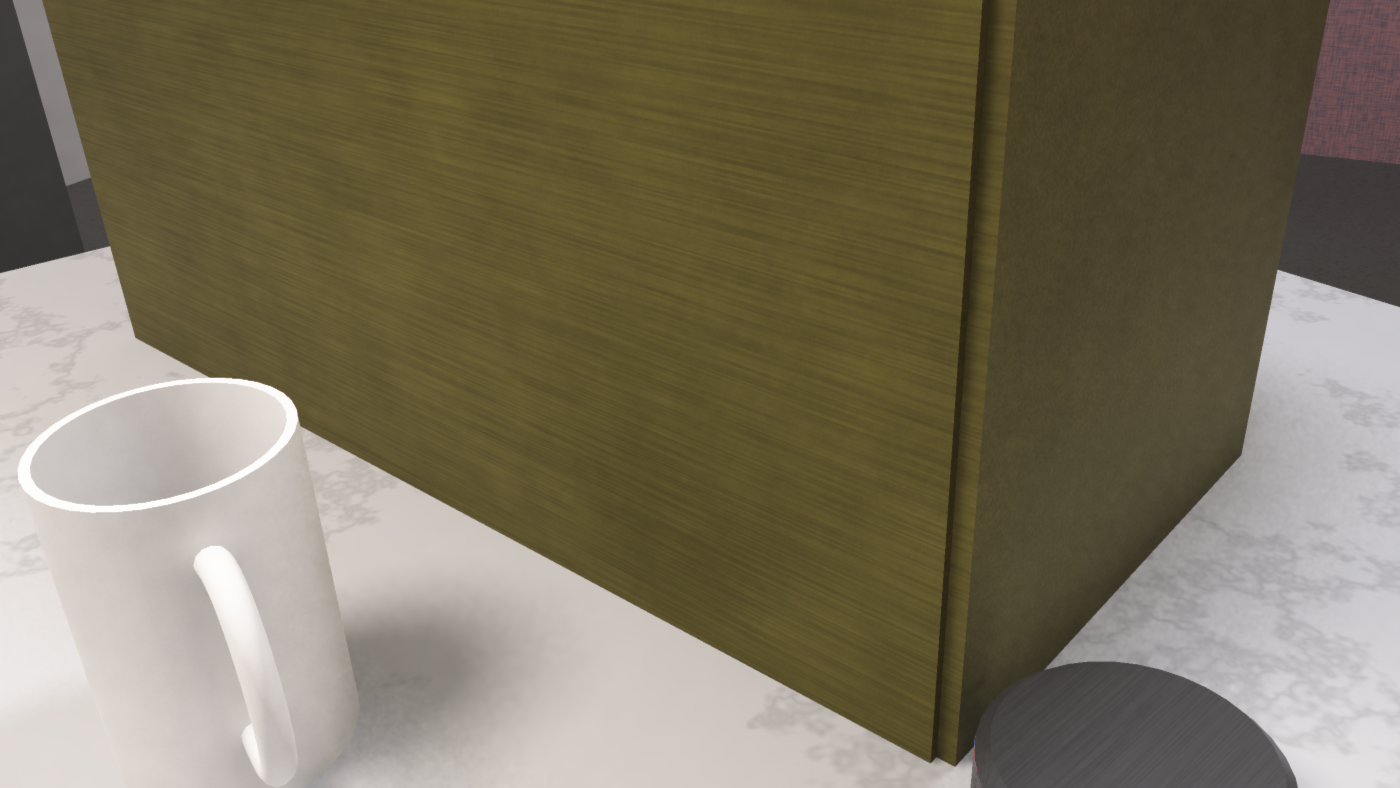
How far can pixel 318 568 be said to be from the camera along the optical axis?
38.3 cm

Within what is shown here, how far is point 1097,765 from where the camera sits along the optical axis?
34.2 centimetres

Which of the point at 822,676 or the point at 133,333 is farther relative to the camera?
the point at 133,333

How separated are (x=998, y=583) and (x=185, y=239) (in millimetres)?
424

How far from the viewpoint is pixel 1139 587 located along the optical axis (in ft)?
1.527

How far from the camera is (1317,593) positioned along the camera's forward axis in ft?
1.504

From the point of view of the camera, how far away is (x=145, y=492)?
0.403 metres

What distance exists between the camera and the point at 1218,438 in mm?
508

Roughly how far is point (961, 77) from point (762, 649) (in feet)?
0.694

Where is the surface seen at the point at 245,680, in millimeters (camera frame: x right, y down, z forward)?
(-118, 74, 327)

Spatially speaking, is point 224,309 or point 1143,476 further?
point 224,309

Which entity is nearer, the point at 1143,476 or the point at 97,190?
the point at 1143,476

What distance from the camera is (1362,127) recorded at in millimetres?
3025

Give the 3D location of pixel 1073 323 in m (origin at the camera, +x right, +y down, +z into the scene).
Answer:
(0.106, -0.020, 0.359)

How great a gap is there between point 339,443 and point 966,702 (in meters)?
0.321

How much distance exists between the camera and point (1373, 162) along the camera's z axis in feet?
9.968

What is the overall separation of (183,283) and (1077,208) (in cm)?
45.5
